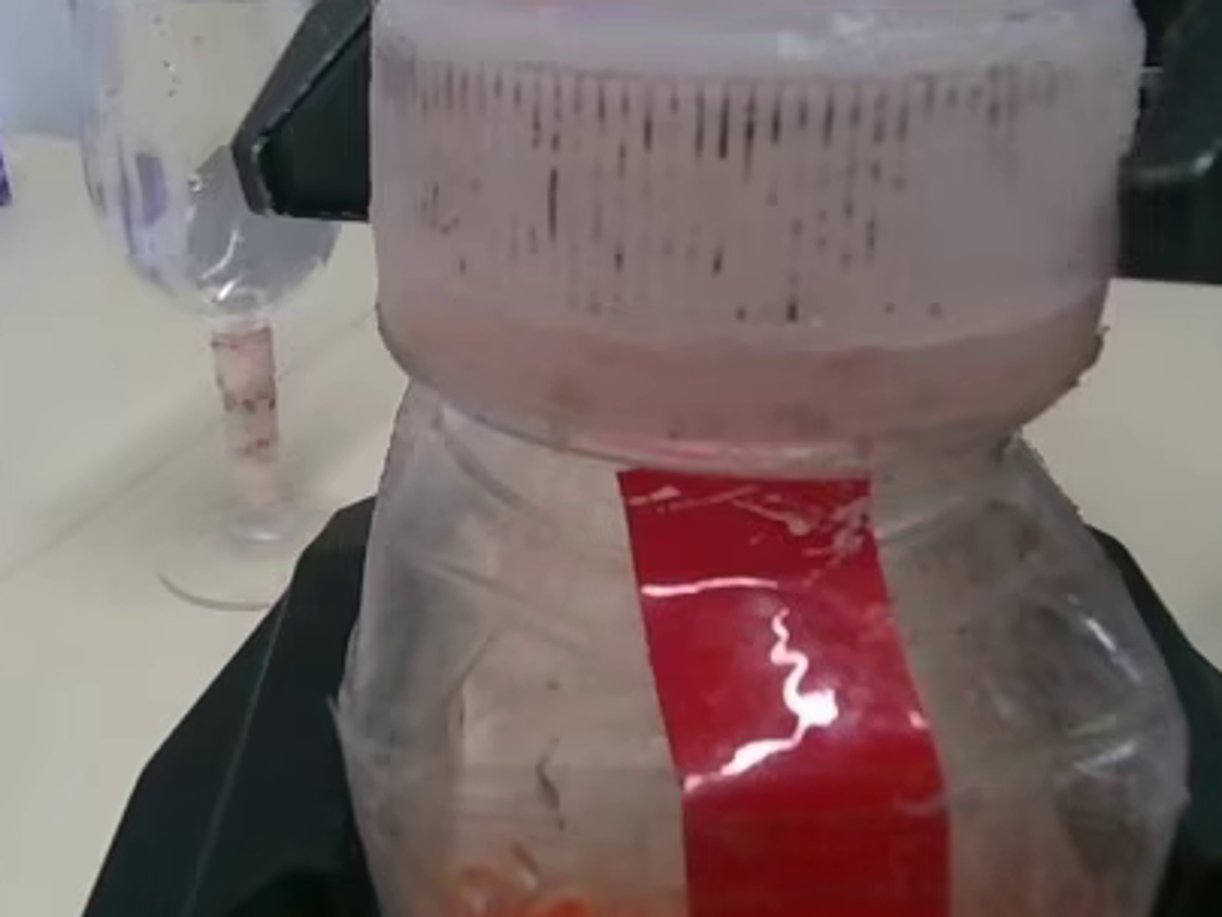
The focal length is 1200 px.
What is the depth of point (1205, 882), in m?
0.061
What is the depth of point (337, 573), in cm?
7.4
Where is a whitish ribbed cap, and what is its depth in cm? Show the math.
Location: (803, 210)
Edge pixels: (377, 194), (1114, 213)
Span in pixels = √((1114 - 377)² + (213 - 194)²) = 737 px
Physical span ≈ 3.7 cm
Distance = focal length × physical span / span in pixels = 1200 × 3.7 / 737 = 6.0 cm
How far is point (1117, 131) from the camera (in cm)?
6.0
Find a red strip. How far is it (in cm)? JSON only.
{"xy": [848, 906], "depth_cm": 5.8}
